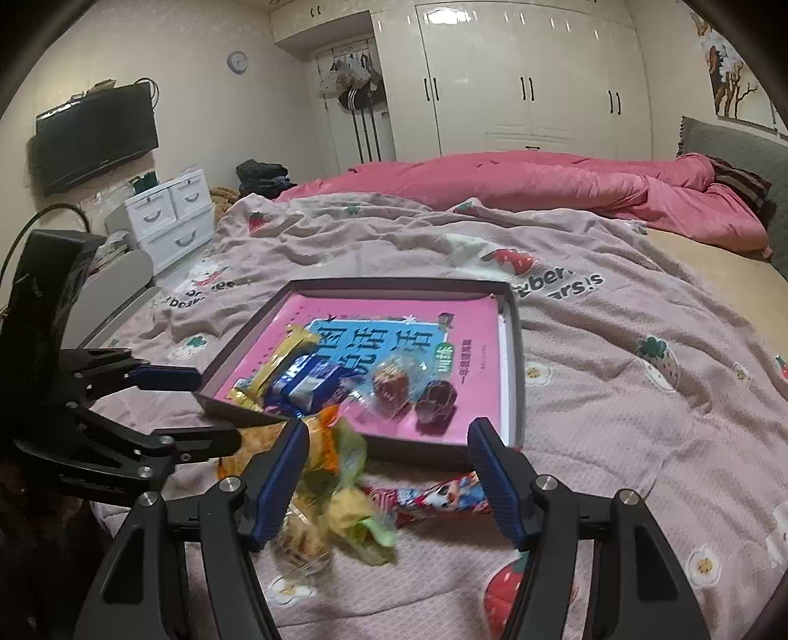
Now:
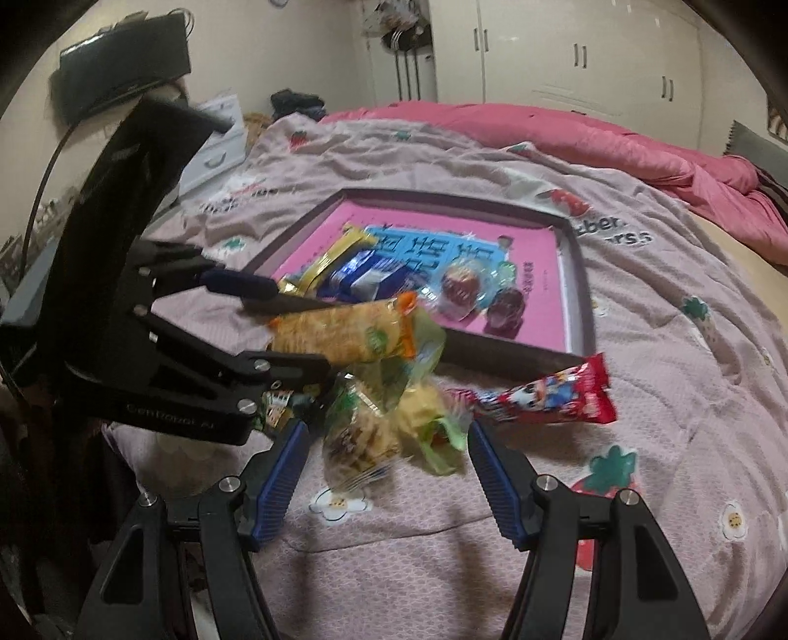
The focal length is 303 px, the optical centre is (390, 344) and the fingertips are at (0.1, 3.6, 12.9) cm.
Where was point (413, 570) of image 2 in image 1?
out of view
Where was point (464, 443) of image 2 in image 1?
[391, 539]
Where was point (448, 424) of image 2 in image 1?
[373, 524]
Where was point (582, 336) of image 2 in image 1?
[516, 419]
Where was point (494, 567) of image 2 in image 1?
out of view
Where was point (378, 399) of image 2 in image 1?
[312, 504]
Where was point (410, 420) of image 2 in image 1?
[338, 523]
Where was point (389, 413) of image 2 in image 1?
[319, 518]
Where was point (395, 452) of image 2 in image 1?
[324, 551]
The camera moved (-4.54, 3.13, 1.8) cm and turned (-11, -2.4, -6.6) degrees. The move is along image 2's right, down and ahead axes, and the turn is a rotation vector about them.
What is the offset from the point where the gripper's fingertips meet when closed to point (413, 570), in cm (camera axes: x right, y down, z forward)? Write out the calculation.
In image 1: out of view, so can't triangulate
Depth: about 11.8 cm
Right of the camera: about 1.2 cm
Down from the camera: about 11.1 cm
Offset = (right, down, depth) - fingertips = (1.2, 11.1, 11.8) - (0.1, 3.6, 12.9) = (1.1, 7.5, -1.1) cm
If I closed now, would that point be between the fingertips? no
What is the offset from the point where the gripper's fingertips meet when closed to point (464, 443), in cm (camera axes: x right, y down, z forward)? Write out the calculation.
In image 1: (391, 539)
Lens distortion: too large to triangulate
Depth: about 15.8 cm
Right of the camera: about 4.1 cm
Down from the camera: about 5.5 cm
Offset = (right, down, depth) - fingertips = (4.1, 5.5, 15.8) - (0.1, 3.6, 12.9) = (4.0, 1.9, 2.9) cm
If I closed now, would that point be between the fingertips? no
